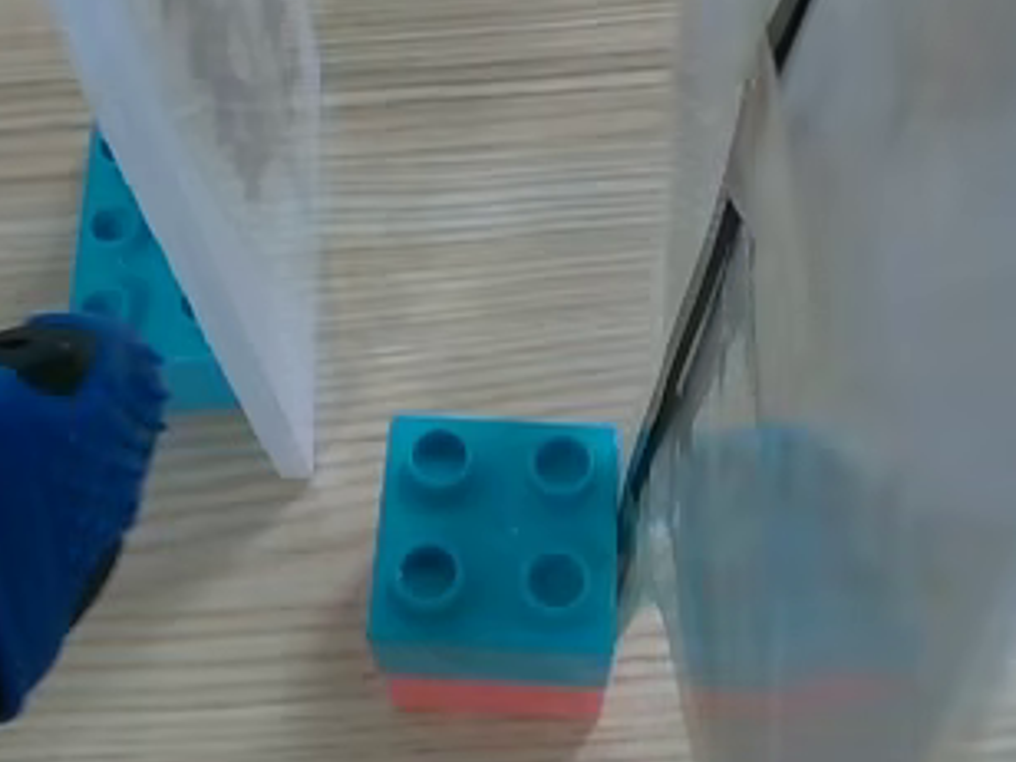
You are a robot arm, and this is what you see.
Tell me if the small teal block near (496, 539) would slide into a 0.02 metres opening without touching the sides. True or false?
False.

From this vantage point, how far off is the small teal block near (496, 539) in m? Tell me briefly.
The distance from the camera to the small teal block near (496, 539) is 0.173 metres.

